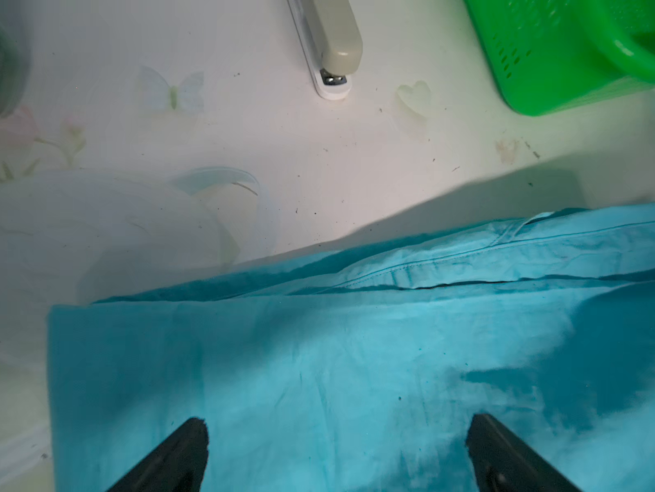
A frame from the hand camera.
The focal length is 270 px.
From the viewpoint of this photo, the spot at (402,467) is 0.154 m away.
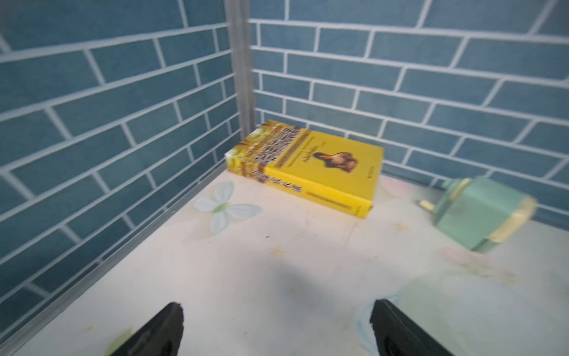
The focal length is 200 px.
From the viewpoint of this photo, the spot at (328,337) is 0.208 m away.
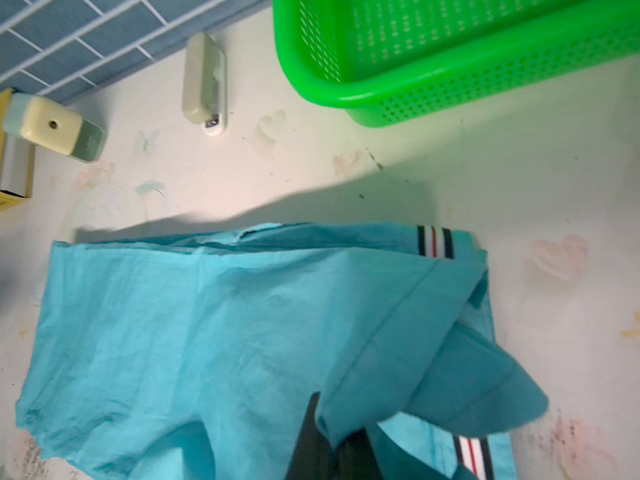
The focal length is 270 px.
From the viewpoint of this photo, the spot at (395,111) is 0.229 m away.
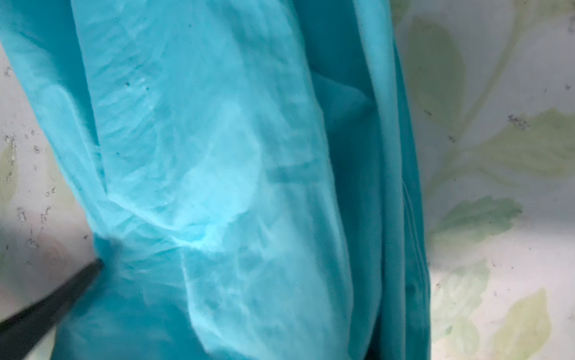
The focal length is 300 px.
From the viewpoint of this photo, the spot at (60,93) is 0.163 m away.
